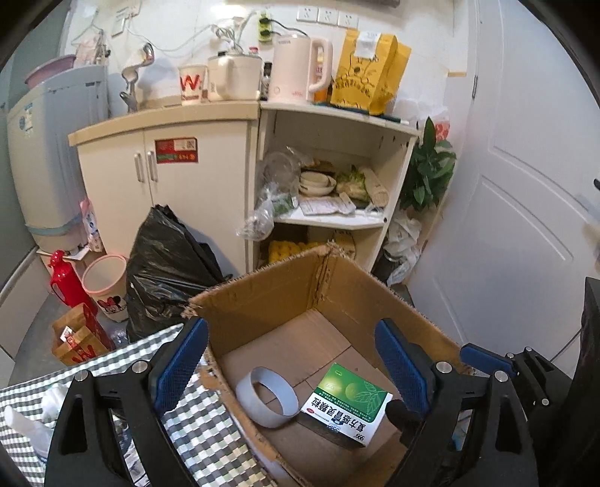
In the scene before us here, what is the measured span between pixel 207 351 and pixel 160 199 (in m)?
0.651

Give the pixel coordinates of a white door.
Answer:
[518,210]

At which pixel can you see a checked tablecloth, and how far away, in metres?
(210, 431), 0.200 metres

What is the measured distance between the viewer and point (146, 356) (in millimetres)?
262

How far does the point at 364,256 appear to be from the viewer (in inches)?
39.18

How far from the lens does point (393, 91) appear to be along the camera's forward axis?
0.556 metres

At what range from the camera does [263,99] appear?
614 millimetres

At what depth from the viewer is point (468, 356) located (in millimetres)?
140

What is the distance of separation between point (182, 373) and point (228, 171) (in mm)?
628

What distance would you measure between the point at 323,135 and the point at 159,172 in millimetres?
683

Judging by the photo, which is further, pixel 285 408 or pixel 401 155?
pixel 401 155

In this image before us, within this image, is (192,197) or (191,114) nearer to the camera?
(191,114)

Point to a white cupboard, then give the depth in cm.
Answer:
[169, 180], 62.4 cm

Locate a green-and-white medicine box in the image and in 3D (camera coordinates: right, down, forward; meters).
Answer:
[349,405], at (0.066, 0.169, 0.219)

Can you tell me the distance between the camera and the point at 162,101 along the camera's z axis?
0.762m

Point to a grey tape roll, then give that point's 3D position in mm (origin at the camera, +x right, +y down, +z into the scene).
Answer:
(268, 397), at (-32, 201, 287)

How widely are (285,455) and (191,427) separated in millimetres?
126

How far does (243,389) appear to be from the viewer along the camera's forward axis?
23.8cm

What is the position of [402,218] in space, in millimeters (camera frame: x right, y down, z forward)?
(502, -173, 950)

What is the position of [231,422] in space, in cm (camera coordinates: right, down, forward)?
(-6.9, 18.9, 21.0)

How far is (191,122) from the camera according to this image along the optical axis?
517mm

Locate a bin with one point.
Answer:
(107,285)

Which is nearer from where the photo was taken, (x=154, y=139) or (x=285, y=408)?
(x=285, y=408)
